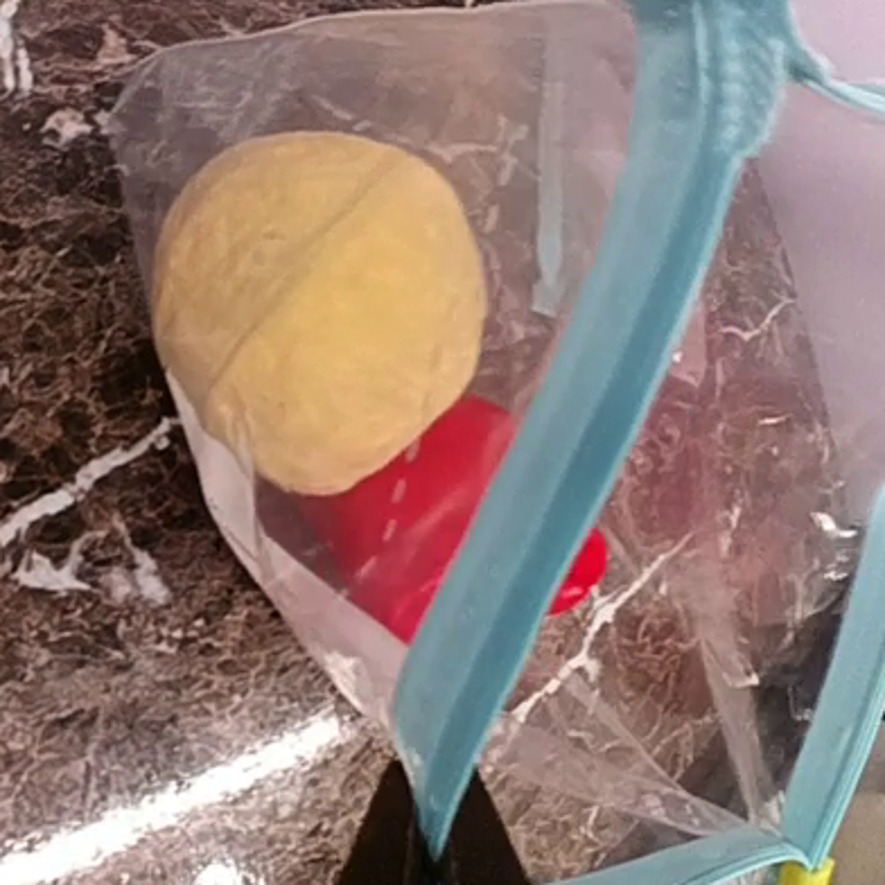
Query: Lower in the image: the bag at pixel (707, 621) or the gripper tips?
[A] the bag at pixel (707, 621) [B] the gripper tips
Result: [B] the gripper tips
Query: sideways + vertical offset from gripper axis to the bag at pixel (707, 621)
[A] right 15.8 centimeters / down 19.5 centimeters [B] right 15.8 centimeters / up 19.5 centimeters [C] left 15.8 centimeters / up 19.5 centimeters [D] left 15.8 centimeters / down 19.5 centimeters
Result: [A] right 15.8 centimeters / down 19.5 centimeters
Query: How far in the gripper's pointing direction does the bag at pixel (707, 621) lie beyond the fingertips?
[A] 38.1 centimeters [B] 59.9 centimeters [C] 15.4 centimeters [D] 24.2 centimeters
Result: [D] 24.2 centimeters
